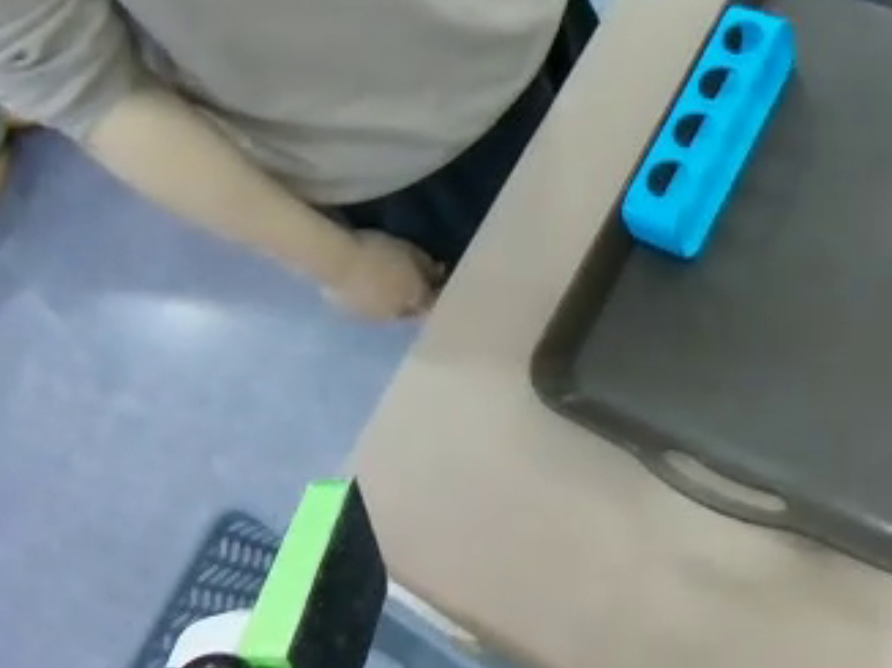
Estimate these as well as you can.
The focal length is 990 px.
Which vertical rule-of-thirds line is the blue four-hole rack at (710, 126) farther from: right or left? left
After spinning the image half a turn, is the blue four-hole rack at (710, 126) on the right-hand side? no
